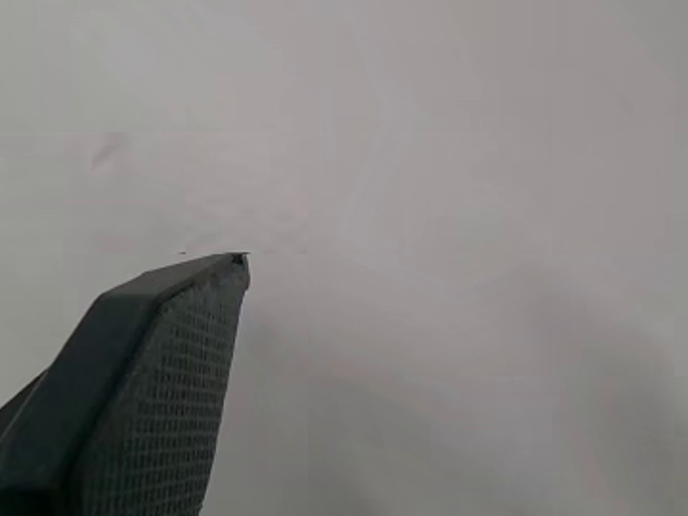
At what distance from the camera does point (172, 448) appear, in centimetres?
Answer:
7.9 centimetres
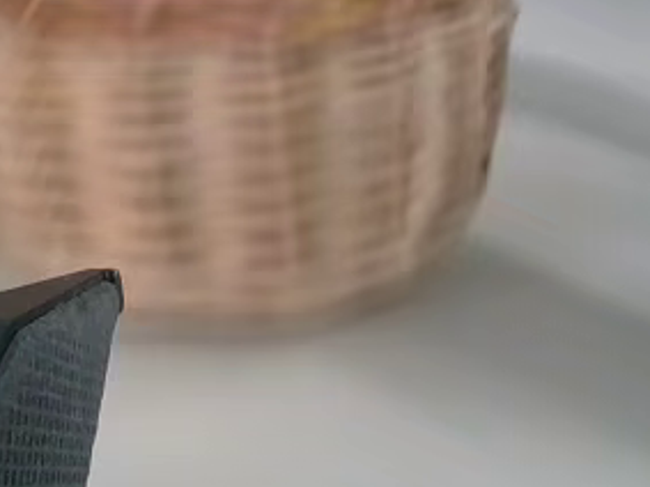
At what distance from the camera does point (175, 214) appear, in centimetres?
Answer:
23.9 centimetres
